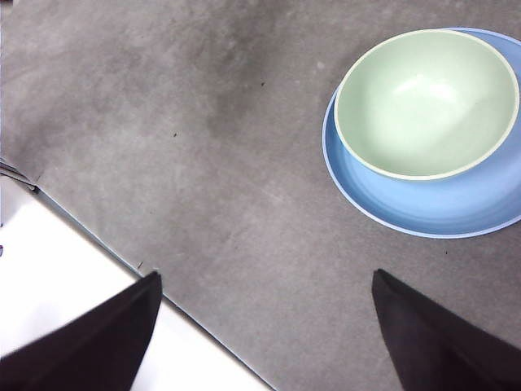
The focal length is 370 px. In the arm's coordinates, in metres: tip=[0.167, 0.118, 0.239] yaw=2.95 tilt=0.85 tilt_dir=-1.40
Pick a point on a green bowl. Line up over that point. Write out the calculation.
Green bowl: at (427, 102)
Spot straight below the gripper: (362, 327)
Gap right in the picture ~ 0.082 m
Gap up in the picture ~ 0.204 m
Picture right, in the arm's axes = (cos(yaw), sin(yaw)) = (cos(2.95), sin(2.95)) = (-0.982, 0.190)
Picture up, in the arm's axes = (-sin(yaw), cos(yaw)) = (-0.190, -0.982)
Move = gap right * picture right + gap up * picture up = 0.082 * (-0.982, 0.190) + 0.204 * (-0.190, -0.982) = (-0.119, -0.185) m
Goal = tip + move = (0.167, 0.118) + (-0.119, -0.185) = (0.048, -0.067) m
Length of the move = sqrt((-0.119)**2 + (-0.185)**2) = 0.220 m
Lined up before the move (within 0.02 m)? 0.220 >= 0.02, so no
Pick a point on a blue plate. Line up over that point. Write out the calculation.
Blue plate: at (475, 203)
Spot straight below the gripper: (362, 327)
Gap right in the picture ~ 0.103 m
Gap up in the picture ~ 0.096 m
Picture right, in the arm's axes = (cos(yaw), sin(yaw)) = (cos(2.95), sin(2.95)) = (-0.982, 0.190)
Picture up, in the arm's axes = (-sin(yaw), cos(yaw)) = (-0.190, -0.982)
Move = gap right * picture right + gap up * picture up = 0.103 * (-0.982, 0.190) + 0.096 * (-0.190, -0.982) = (-0.119, -0.075) m
Goal = tip + move = (0.167, 0.118) + (-0.119, -0.075) = (0.048, 0.043) m
Length of the move = sqrt((-0.119)**2 + (-0.075)**2) = 0.141 m
Lined up before the move (within 0.02 m)? 0.141 >= 0.02, so no
